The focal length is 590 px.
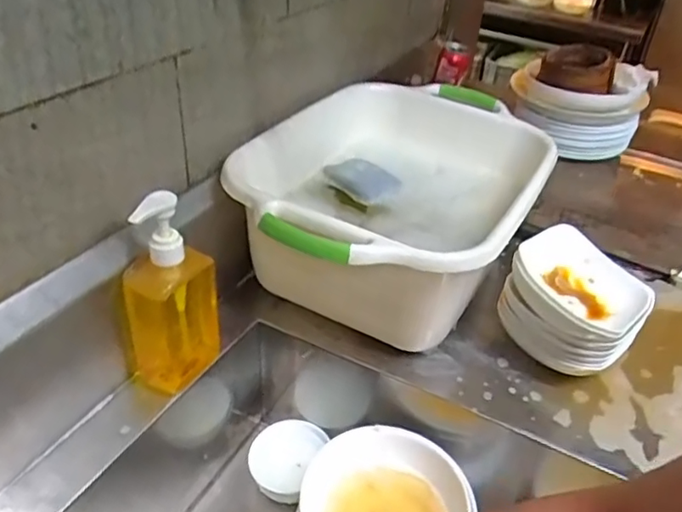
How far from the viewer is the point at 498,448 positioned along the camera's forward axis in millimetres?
709

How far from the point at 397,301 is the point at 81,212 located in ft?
1.13

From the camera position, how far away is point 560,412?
0.66 meters

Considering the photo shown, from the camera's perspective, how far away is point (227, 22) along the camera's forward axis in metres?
0.65

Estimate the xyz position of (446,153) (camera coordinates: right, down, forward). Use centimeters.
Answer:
(16.5, -16.0, 91.4)

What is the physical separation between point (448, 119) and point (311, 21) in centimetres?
25.5

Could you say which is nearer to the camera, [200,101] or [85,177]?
[85,177]

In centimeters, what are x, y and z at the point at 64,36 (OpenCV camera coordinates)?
(-22.1, -17.5, 48.7)

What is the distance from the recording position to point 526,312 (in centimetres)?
68.2

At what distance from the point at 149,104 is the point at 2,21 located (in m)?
0.16

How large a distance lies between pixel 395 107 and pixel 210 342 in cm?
46.5

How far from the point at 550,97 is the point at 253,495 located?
83.5cm

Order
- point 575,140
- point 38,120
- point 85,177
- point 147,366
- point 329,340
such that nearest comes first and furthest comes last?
point 38,120
point 85,177
point 147,366
point 329,340
point 575,140

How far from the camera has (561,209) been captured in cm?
101.5

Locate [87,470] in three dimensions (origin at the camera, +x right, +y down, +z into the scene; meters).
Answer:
(-0.238, 0.202, 0.573)

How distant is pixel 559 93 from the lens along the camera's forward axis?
3.472 ft

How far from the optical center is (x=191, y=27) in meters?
0.61

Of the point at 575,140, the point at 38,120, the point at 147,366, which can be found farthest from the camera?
the point at 575,140

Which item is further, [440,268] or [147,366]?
[147,366]

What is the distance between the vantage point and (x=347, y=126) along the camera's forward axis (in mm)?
948

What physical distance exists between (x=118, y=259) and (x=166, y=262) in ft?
0.17

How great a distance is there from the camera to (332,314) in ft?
2.43

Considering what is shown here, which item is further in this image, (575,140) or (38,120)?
(575,140)
